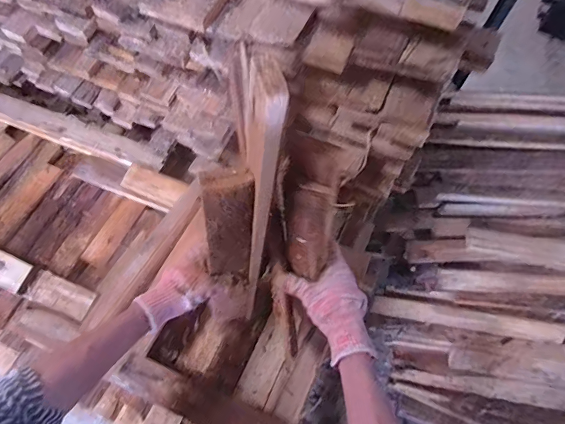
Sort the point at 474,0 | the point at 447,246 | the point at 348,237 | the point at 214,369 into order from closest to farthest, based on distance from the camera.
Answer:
the point at 474,0, the point at 214,369, the point at 348,237, the point at 447,246

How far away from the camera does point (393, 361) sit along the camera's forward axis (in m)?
1.16

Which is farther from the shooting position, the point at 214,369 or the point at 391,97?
the point at 214,369

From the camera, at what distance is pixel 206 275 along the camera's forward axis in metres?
0.51

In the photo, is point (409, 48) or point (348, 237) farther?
point (348, 237)

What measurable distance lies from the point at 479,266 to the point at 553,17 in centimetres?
192.2

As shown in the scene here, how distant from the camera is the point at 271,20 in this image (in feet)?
1.76

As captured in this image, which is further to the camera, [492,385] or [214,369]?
[492,385]

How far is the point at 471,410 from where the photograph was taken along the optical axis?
1.15 m

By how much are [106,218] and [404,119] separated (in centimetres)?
57.6

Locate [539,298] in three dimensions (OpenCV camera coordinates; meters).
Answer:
(0.672, 0.233, 1.152)

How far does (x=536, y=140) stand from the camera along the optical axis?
117.2 cm

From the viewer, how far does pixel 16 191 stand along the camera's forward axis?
78.3 cm

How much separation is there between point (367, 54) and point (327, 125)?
13.9 cm

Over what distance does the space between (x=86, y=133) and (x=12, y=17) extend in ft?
0.88

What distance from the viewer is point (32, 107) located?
0.87m

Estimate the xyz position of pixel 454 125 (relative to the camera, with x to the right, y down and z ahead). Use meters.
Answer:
(0.463, -0.238, 1.176)

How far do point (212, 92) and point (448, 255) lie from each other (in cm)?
76.3

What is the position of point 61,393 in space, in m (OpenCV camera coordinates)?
(-0.231, 0.190, 0.377)

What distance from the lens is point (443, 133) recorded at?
119.0 cm

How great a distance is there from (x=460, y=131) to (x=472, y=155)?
75 mm

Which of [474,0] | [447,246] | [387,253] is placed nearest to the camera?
[474,0]

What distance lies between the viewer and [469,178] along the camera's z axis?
1.14 m
